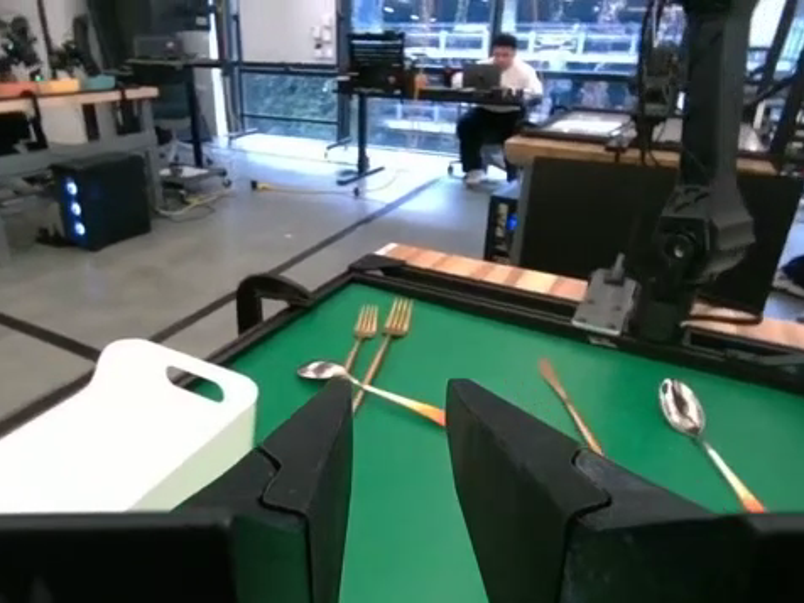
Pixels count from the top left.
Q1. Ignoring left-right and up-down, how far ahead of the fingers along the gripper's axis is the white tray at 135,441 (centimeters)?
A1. I'd say 26.9 cm.

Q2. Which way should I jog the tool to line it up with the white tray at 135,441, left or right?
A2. Hmm, left.

